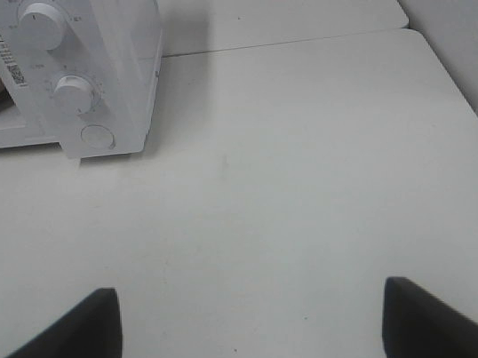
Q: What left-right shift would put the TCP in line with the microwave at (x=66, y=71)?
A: left by 176 mm
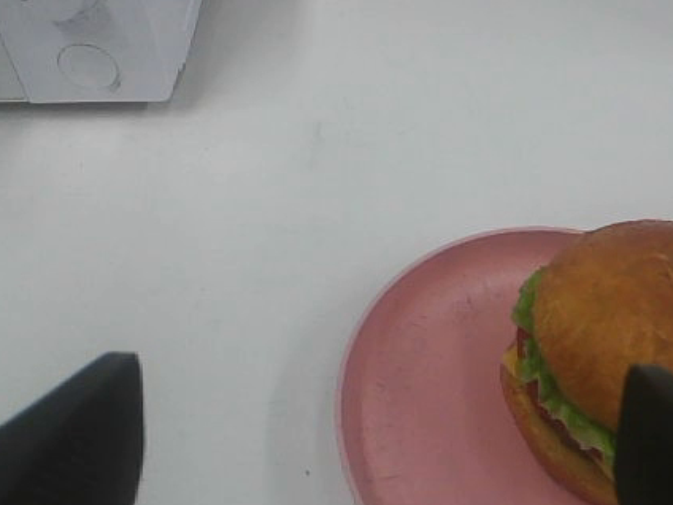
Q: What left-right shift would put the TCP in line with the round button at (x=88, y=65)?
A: left by 184 mm
